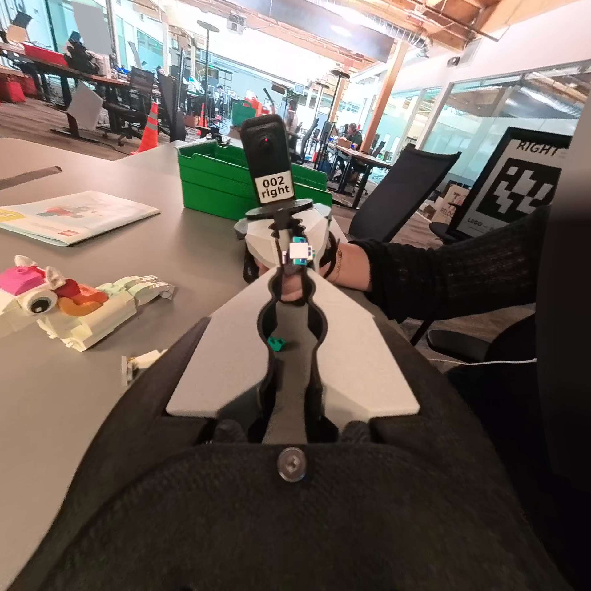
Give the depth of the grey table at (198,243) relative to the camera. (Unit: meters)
About 0.39 m

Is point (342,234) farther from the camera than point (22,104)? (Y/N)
N

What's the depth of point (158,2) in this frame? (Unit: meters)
About 4.72 m

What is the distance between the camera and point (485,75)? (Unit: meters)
About 3.99 m

